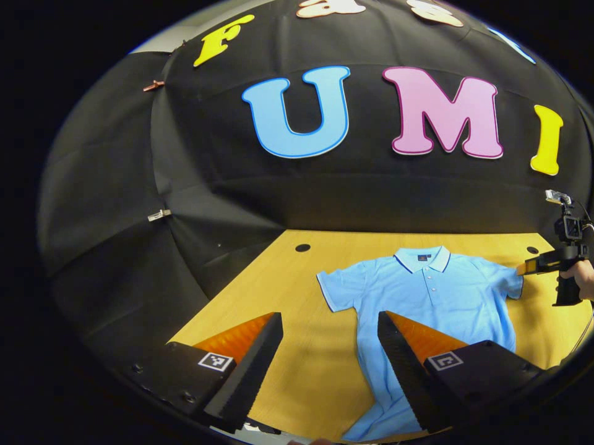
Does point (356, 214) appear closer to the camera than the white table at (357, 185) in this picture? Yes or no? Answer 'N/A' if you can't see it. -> N/A
Distance of point (294, 368) from camera < 20 cm? Yes or no? -> no
Find a light wooden table and give the pixel. Answer 'N/A' if you can't see it. -> (307, 370)
